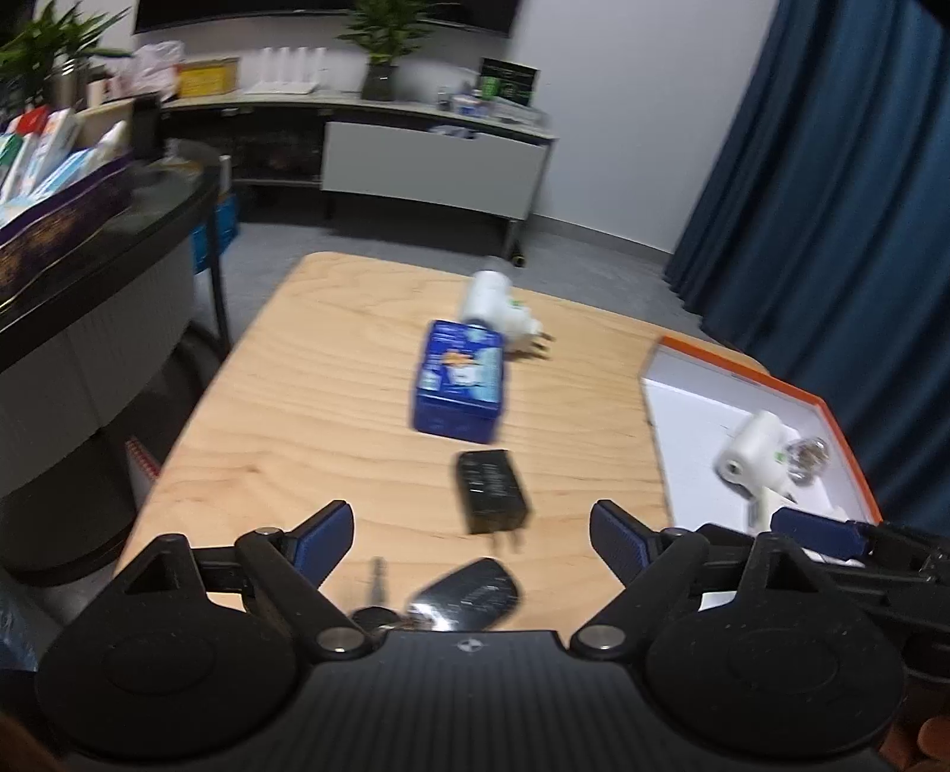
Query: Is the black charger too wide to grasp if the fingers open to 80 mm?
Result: no
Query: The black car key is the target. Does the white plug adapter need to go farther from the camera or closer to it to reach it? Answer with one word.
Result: closer
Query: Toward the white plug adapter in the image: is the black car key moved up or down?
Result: up
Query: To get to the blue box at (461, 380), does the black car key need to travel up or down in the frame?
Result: up
